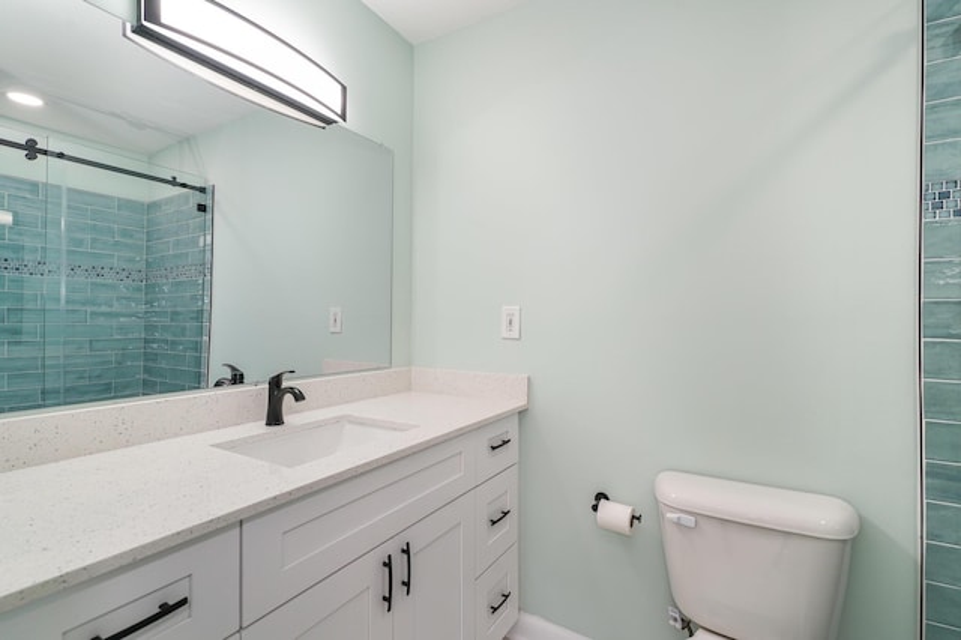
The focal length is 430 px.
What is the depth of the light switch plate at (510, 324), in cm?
167.5
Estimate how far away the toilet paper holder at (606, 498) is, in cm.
147.0
